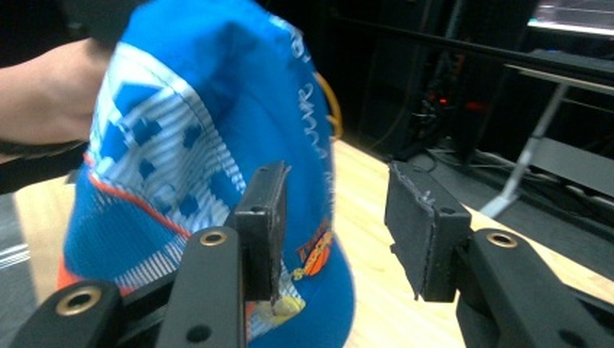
Which is the closer of the two, the point at (401, 241) or the point at (62, 176)? -> the point at (401, 241)
Which is the closer of the two, the point at (433, 311) or the point at (543, 21)? -> the point at (433, 311)
Which is the closer of the two, the point at (380, 41) or the point at (446, 187)? -> the point at (380, 41)
Can you tell how far the point at (595, 126) is from the camera? -> 1.48 m
